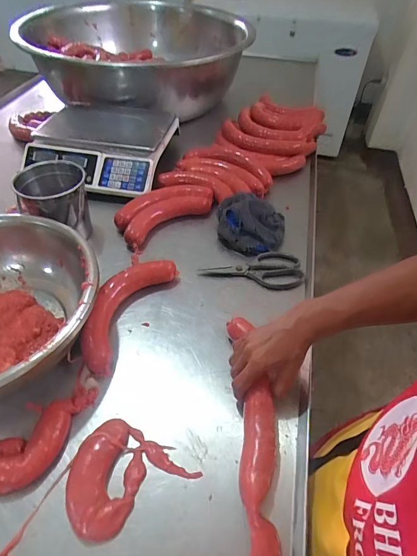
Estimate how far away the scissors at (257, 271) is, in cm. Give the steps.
Opposite edges: (197, 272), (303, 272)
True size across the view ≈ 21.2 cm
Size in the image = 303 - 197 = 106 px
Focal length ≈ 350 px
Distance = focal length · true size / size in the image = 350 · 21.2 / 106 = 70.0 cm
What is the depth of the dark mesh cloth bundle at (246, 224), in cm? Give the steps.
Opposite edges: (217, 227), (285, 227)
True size across the view ≈ 14.4 cm
Size in the image = 285 - 217 = 68 px
Distance = focal length · true size / size in the image = 350 · 14.4 / 68 = 74.1 cm
